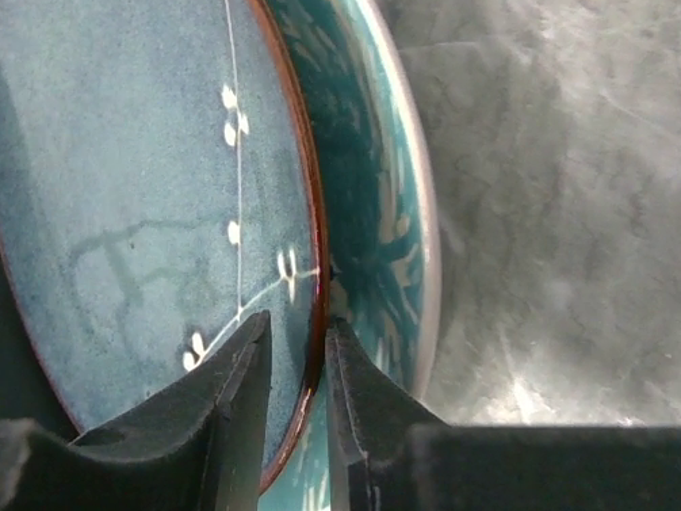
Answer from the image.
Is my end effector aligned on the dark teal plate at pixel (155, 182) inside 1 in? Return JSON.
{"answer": false}
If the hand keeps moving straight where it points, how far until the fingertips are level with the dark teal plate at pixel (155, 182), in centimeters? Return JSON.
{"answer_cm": 6.2}
